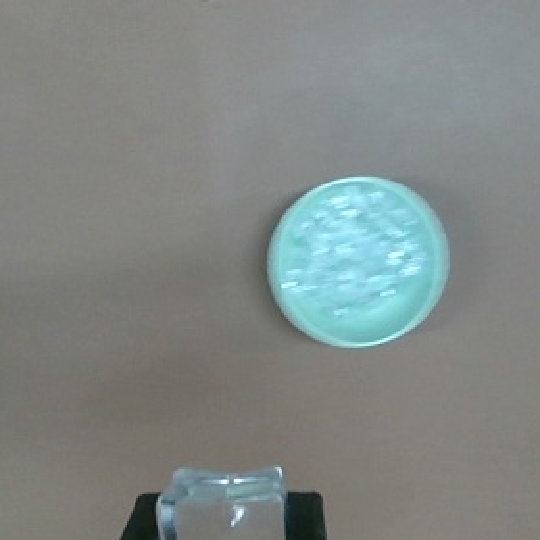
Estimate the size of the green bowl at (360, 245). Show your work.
Physical size ≈ 14.0 cm
Edges: (268, 262), (446, 262)
Size in pixels = 446 - 268 = 178 px
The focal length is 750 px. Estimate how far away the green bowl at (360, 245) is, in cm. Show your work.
Distance = focal length * physical size / size in pixels = 750 * 14.0 / 178 = 59.0 cm
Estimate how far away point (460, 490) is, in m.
0.66
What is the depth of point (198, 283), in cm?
63.8
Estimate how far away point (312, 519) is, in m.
0.14
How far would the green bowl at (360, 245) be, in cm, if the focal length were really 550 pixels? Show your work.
Distance = focal length * physical size / size in pixels = 550 * 14.0 / 178 = 43.3 cm
